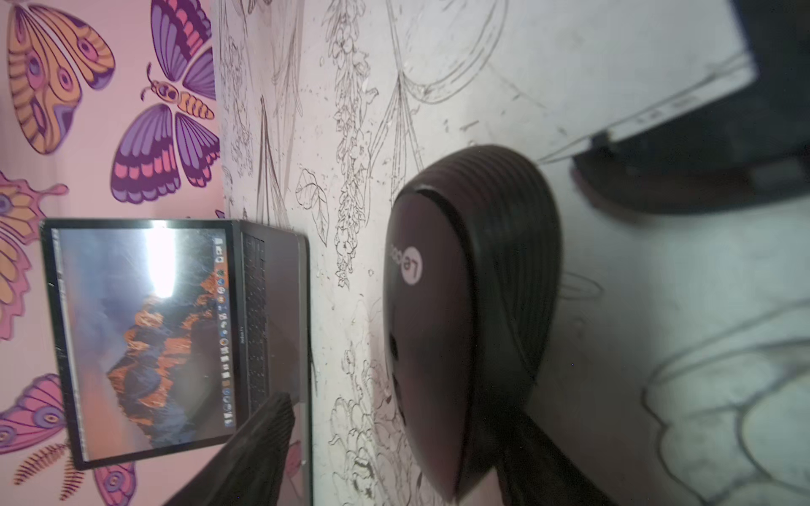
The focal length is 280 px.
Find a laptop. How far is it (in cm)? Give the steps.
Position in the image: (178, 299)
Edges: (175, 220), (175, 452)
Size in the image = 452 - 220 = 232 px
True size ≈ 29.9 cm
Distance = focal length * true size / size in the image = 280 * 29.9 / 232 = 36.1 cm
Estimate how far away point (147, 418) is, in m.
0.373
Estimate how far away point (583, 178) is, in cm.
7.4
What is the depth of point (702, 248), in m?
0.059
